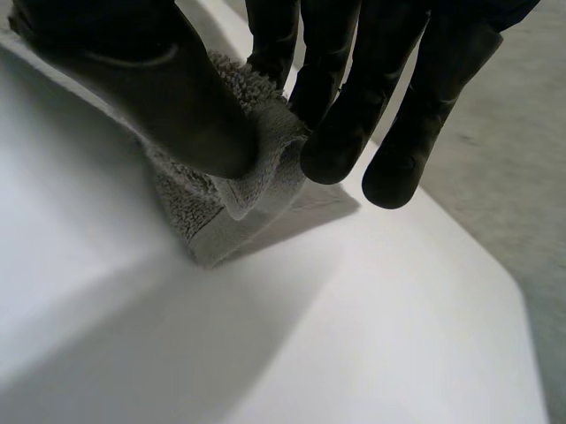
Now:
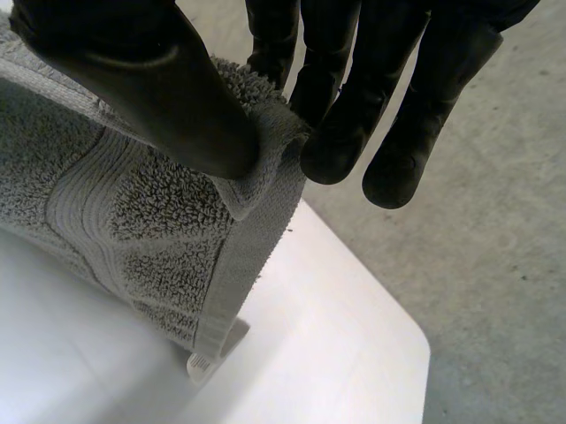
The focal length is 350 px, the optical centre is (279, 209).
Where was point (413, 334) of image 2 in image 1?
[500, 275]
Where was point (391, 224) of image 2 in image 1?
[469, 147]
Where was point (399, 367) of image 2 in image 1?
[497, 309]
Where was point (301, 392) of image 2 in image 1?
[407, 332]
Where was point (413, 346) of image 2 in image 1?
[504, 288]
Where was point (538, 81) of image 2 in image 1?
out of view
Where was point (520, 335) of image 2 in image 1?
out of view
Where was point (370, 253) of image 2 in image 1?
[441, 184]
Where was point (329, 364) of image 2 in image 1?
[428, 301]
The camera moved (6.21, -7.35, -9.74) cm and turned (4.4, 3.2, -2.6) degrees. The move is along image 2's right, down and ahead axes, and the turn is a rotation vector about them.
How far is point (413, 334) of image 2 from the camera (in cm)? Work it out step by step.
Match in image 1: (500, 275)
Lens distortion: small
Without the rotation = (500, 275) rotated by (-4.4, -3.2, 2.6) degrees = (474, 310)
Disparity in x = 474 - 413 = 61 px
Pixels from centre = 474 - 279 = 195 px
Depth = (focal length × move right - pixels from centre × move ahead) / disparity = (350 × 6.21 - 195 × (-9.74)) / 61 = (2173.5 - (-1899.3)) / 61 = 4072.8 / 61 = 66.8 cm
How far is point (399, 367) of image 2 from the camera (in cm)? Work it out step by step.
Match in image 1: (497, 309)
Lens distortion: small
Without the rotation = (497, 309) rotated by (-4.4, -3.2, 2.6) degrees = (471, 344)
Disparity in x = 471 - 399 = 72 px
Pixels from centre = 471 - 279 = 192 px
Depth = (focal length × move right - pixels from centre × move ahead) / disparity = (350 × 6.21 - 192 × (-9.74)) / 72 = (2173.5 - (-1870.08)) / 72 = 4043.58 / 72 = 56.2 cm
